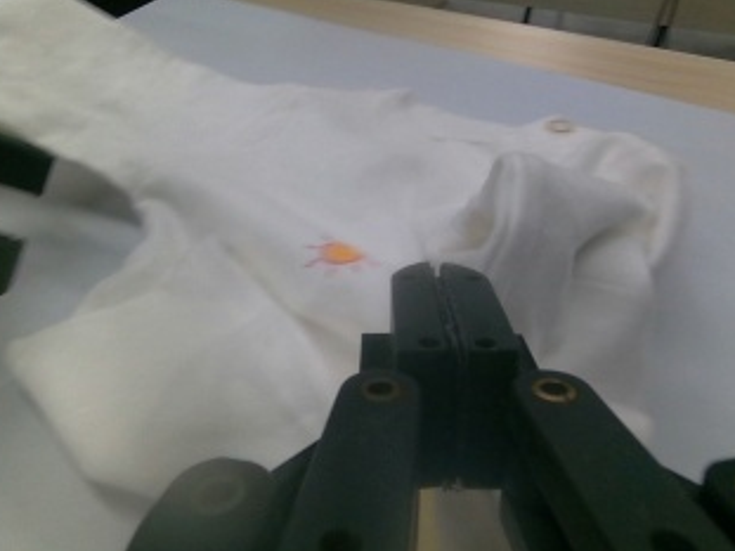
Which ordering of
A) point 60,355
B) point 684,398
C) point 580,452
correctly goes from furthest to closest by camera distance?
point 60,355, point 684,398, point 580,452

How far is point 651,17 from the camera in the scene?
1177 millimetres

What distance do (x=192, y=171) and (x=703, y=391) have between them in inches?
9.41

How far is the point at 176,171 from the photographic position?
0.26 meters

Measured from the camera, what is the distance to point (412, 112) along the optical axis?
0.30 metres

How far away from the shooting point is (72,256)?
0.26 metres

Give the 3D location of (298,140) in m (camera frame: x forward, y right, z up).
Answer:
(0.298, -0.039, 0.078)

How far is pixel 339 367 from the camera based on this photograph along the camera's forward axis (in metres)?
0.17

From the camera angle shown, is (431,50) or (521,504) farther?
(431,50)

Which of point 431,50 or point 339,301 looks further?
point 431,50

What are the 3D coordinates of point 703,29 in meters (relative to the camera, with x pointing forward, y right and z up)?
(1.142, 0.776, 0.568)

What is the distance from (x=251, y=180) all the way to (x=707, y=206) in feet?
0.70

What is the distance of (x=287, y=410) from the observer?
0.17 metres

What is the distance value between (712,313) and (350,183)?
0.16 metres

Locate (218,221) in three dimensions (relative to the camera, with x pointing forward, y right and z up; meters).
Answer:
(0.232, -0.066, 0.024)

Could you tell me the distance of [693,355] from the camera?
6.87 inches

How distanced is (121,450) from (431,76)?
0.27 m

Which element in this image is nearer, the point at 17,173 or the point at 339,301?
the point at 339,301

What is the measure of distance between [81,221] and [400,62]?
22.0 centimetres

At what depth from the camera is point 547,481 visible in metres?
0.06

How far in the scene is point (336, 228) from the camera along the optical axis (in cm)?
22.7

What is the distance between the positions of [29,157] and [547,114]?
10.29 inches

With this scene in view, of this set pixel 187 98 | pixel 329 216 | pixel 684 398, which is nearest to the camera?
pixel 684 398
